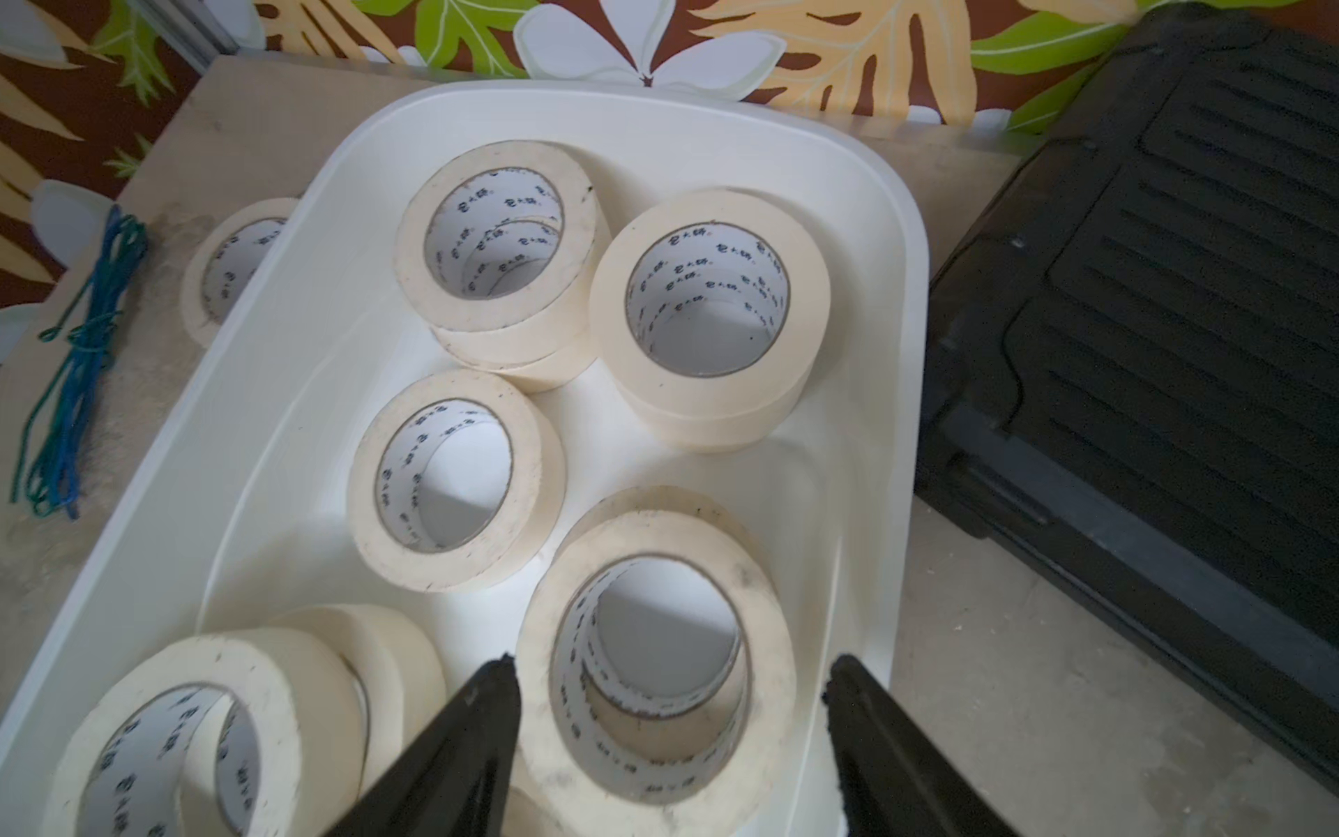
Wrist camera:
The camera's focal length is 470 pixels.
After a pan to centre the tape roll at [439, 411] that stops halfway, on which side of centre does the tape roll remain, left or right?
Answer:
left
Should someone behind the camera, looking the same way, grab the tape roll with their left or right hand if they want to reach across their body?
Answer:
right
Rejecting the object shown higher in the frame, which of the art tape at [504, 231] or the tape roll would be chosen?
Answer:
the tape roll
